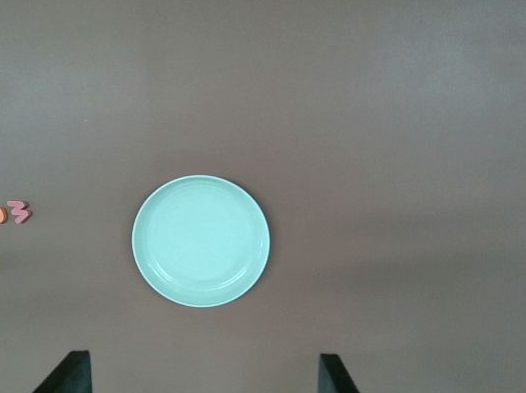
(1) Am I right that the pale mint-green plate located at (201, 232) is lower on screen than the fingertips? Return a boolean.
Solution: False
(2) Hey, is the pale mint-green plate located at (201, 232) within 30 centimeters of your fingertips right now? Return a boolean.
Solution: False
